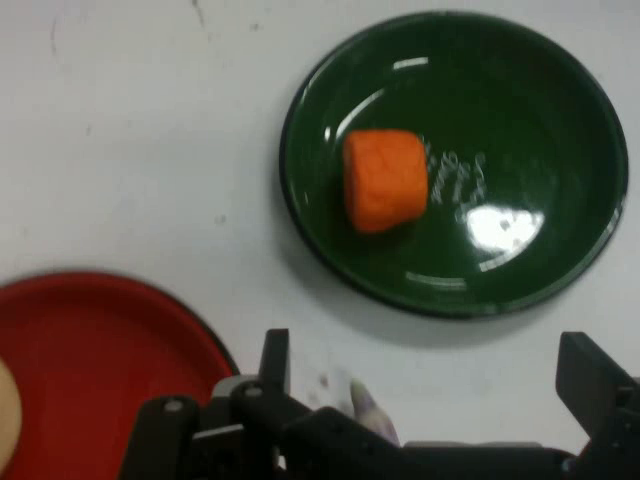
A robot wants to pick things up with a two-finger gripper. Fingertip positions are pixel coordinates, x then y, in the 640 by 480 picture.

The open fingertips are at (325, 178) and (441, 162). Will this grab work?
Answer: Yes

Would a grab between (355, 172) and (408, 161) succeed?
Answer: No

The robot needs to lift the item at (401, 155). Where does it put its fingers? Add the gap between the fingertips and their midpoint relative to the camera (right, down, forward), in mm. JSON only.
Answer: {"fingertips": [[330, 190], [440, 176]], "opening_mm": 72, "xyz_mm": [42, -36, 394]}

